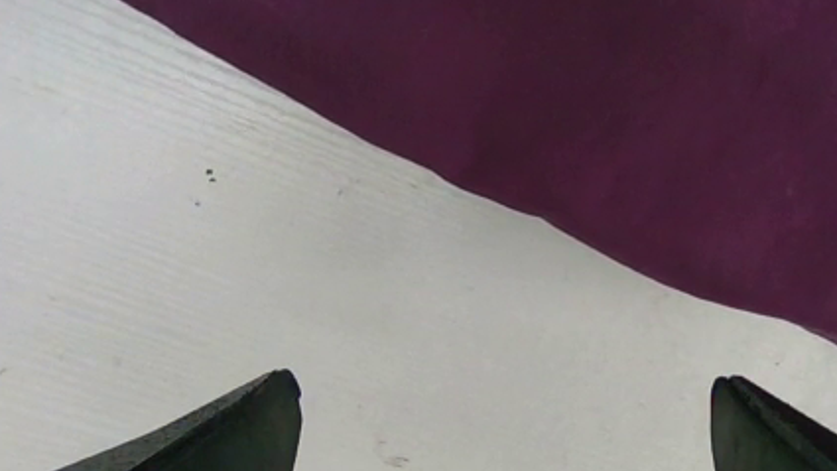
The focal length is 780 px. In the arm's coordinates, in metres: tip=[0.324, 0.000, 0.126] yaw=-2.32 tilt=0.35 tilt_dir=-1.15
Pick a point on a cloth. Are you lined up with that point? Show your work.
Cloth: pixel (824, 69)
Where the gripper would land: (474, 179)
Error right in the picture ≈ 0.097 m
Error up in the picture ≈ 0.034 m
Picture right, in the arm's axes = (cos(yaw), sin(yaw)) = (cos(-2.32), sin(-2.32)) = (-0.681, -0.732)
Picture up, in the arm's axes = (-sin(yaw), cos(yaw)) = (0.732, -0.681)
Move = error right × picture right + error up × picture up = 0.097 × (-0.681, -0.732) + 0.034 × (0.732, -0.681) = (-0.041, -0.094) m
Goal = tip + move = (0.324, 0.000) + (-0.041, -0.094) = (0.283, -0.094) m
Distance to move = √((-0.041)² + (-0.094)²) = 0.103 m
Lined up (within 0.02 m)? 0.103 ≥ 0.02, so no
